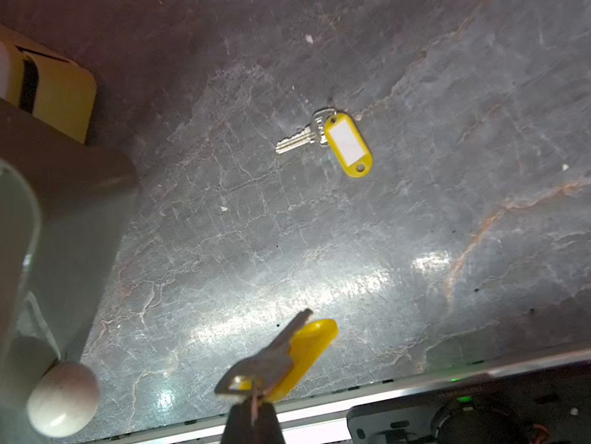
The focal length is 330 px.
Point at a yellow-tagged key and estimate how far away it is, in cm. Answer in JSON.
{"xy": [343, 136], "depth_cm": 25.2}
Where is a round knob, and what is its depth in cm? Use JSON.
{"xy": [65, 396], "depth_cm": 14.0}
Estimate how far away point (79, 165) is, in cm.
12.0
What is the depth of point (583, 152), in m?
0.222
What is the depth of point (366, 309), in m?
0.283
